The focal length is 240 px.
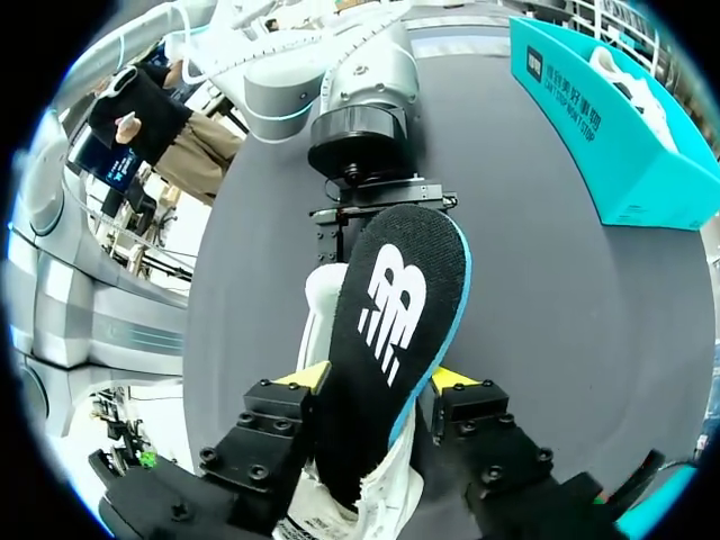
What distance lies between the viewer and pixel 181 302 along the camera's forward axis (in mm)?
607

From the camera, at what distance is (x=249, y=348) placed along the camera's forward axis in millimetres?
269

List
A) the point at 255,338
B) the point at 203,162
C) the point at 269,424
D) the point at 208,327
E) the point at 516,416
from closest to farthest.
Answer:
the point at 269,424 < the point at 516,416 < the point at 255,338 < the point at 208,327 < the point at 203,162

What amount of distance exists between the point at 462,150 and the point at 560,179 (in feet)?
0.429

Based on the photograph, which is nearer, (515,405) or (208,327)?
(515,405)

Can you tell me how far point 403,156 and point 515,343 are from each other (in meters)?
0.181

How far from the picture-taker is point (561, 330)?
0.167 meters

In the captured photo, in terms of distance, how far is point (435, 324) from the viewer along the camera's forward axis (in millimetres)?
83

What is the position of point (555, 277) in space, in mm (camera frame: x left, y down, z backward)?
(-172, 0, -182)

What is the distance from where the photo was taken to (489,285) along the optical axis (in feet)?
0.666

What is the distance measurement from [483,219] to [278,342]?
10.51 inches

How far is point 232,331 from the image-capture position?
287mm

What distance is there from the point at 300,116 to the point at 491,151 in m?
0.255

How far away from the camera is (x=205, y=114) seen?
1.003 m

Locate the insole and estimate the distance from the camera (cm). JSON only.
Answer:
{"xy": [388, 325], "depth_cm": 9.6}

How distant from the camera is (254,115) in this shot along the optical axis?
22.3 centimetres

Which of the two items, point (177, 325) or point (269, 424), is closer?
point (269, 424)

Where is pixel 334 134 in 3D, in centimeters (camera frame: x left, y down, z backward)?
(2.6, -8.7, -12.4)
